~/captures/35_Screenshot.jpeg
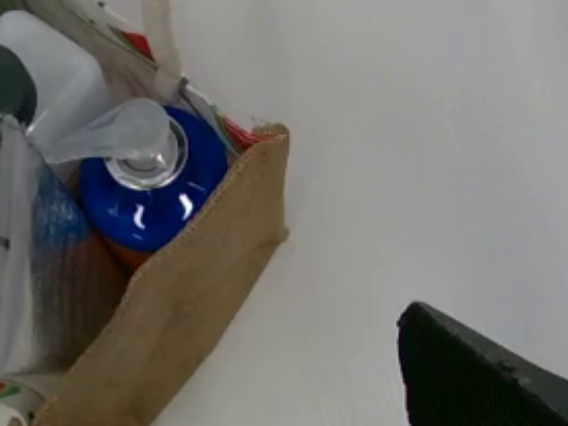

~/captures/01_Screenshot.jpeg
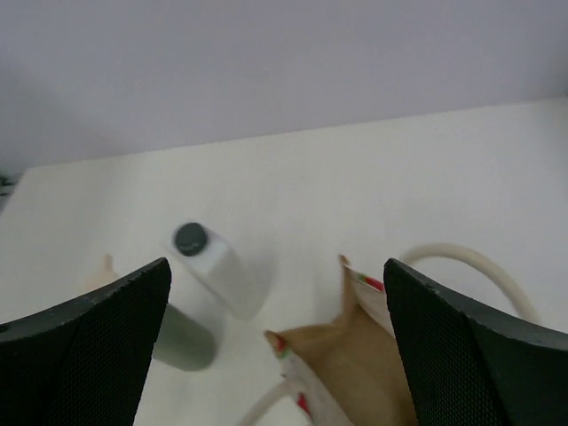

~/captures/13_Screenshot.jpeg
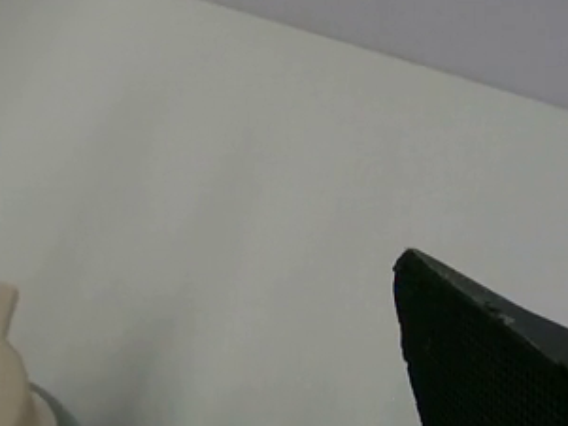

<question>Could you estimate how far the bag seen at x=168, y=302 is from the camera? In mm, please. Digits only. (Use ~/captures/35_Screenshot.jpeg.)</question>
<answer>295</answer>
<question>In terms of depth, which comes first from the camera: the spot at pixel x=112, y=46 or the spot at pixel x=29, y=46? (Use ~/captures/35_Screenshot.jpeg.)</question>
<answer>spot at pixel x=29, y=46</answer>
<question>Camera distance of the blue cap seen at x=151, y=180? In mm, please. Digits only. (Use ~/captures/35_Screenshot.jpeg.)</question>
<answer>266</answer>
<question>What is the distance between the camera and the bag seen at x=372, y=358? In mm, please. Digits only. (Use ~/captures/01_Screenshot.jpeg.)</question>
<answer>414</answer>
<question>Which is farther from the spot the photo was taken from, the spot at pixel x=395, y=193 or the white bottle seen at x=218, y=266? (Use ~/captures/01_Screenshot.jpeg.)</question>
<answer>spot at pixel x=395, y=193</answer>
